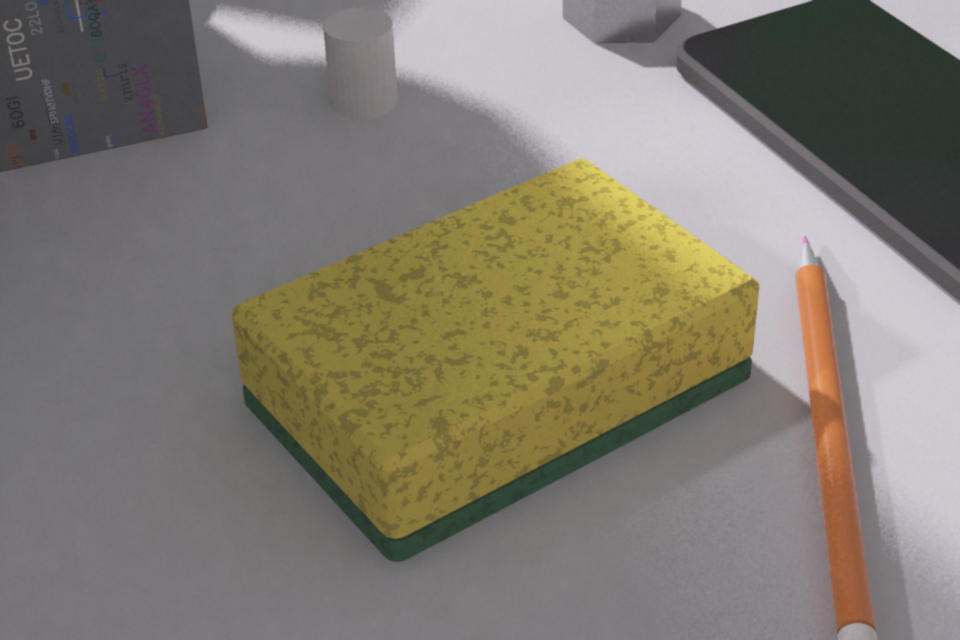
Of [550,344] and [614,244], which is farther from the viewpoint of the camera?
[614,244]

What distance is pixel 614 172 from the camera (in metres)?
0.461

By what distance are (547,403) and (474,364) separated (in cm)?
1.8

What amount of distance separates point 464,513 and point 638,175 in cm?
14.1

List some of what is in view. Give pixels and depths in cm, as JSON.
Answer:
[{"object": "pen", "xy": [833, 455], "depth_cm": 36.2}]

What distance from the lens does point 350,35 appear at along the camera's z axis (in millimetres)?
472

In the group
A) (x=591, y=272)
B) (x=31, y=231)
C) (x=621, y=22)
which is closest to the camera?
(x=591, y=272)

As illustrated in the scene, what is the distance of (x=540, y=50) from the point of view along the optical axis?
0.514m

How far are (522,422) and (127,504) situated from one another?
0.089m

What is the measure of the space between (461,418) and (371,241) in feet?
0.356

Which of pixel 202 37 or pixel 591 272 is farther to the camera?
pixel 202 37

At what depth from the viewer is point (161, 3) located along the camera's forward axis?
0.455 m

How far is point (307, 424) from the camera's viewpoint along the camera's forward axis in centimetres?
35.8

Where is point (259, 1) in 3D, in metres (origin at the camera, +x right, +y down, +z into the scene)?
(-0.071, -0.103, 0.543)

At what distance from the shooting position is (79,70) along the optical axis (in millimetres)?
458

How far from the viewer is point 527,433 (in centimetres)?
35.2

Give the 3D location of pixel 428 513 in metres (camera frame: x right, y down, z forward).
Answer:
(-0.011, 0.040, 0.346)

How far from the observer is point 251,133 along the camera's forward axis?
481 millimetres
